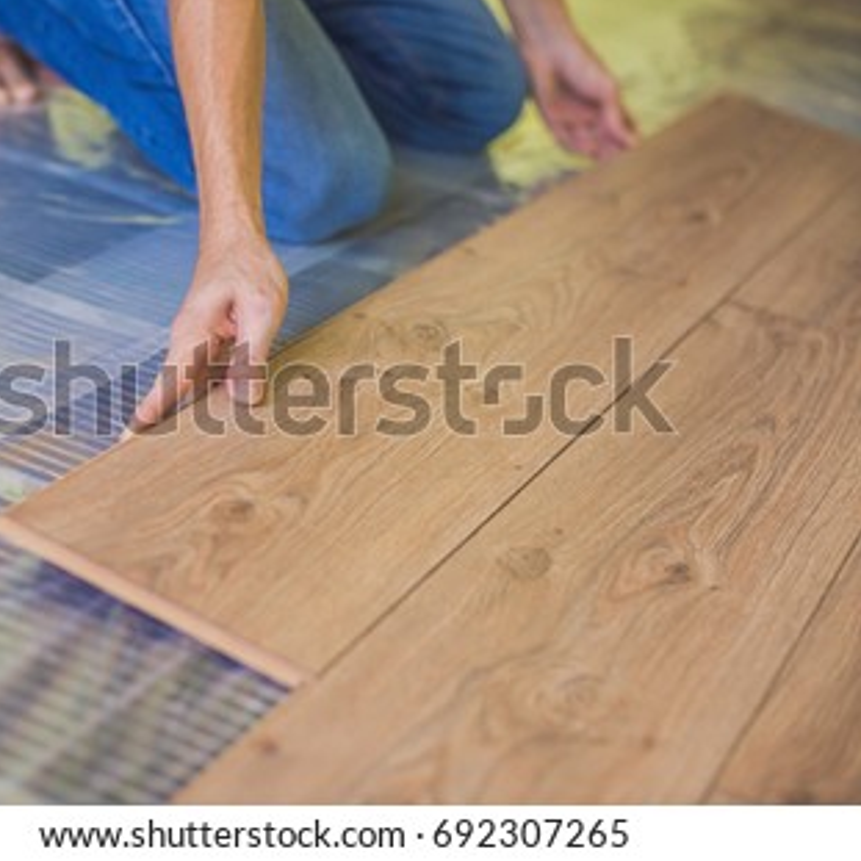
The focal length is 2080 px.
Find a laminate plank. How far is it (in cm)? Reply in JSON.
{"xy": [424, 491], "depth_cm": 169.6}
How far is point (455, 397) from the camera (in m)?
1.840
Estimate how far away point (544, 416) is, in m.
1.827
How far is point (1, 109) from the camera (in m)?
2.377
